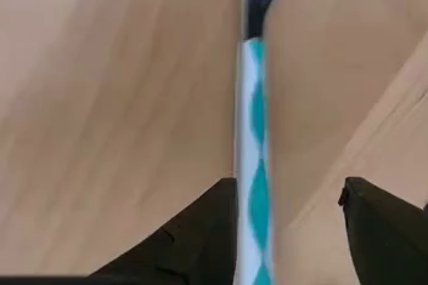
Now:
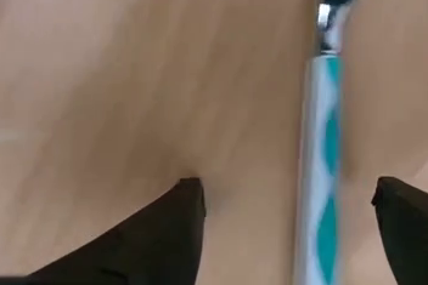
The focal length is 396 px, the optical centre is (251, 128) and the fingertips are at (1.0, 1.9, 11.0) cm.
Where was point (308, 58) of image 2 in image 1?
[238, 41]
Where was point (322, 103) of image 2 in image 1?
[251, 79]
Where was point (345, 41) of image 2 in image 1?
[270, 32]
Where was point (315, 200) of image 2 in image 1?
[247, 165]
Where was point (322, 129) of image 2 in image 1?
[251, 101]
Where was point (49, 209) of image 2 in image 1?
[5, 177]
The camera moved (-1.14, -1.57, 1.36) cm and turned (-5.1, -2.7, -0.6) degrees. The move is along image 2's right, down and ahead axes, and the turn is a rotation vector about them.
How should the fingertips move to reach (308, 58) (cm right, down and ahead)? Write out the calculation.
Match in image 1: (238, 41)
Lens distortion: small
Without the rotation = (238, 41) rotated by (5.1, 2.7, 0.6) degrees = (258, 3)
Shift in y = 3 - 58 = -55 px
Pixels from centre = 3 - 128 = -125 px
Depth = (focal length * move down - pixels from centre * move ahead) / shift = (396 * (-1.57) - (-125) * 1.36) / (-55) = (-621.72 - (-170)) / (-55) = -451.72 / (-55) = 8.2 cm
Right of the camera = (x - centre x) * depth / focal length = (308 - 251) * 8.2 / 396 = 1.2 cm
Down from the camera = (y - centre y) * depth / focal length = (58 - 128) * 8.2 / 396 = -1.4 cm
From the fingertips = (right, down, depth) - fingertips = (1.2, -1.4, 8.2) - (1.0, 1.9, 11.0) = (0.2, -3.3, -2.8) cm
If I closed now, would that point be between the fingertips? no
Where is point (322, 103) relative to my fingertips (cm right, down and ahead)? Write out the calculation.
Match in image 1: (251, 79)
Lens distortion: small
Without the rotation = (251, 79) rotated by (5.1, 2.7, 0.6) degrees = (271, 43)
Shift in y = 43 - 103 = -60 px
Pixels from centre = 43 - 128 = -85 px
Depth = (focal length * move down - pixels from centre * move ahead) / shift = (396 * (-1.57) - (-85) * 1.36) / (-60) = (-621.72 - (-115.6)) / (-60) = -506.12 / (-60) = 8.4 cm
Right of the camera = (x - centre x) * depth / focal length = (322 - 251) * 8.4 / 396 = 1.5 cm
Down from the camera = (y - centre y) * depth / focal length = (103 - 128) * 8.4 / 396 = -0.5 cm
From the fingertips = (right, down, depth) - fingertips = (1.5, -0.5, 8.4) - (1.0, 1.9, 11.0) = (0.5, -2.4, -2.6) cm
If I closed now, would that point be between the fingertips? no
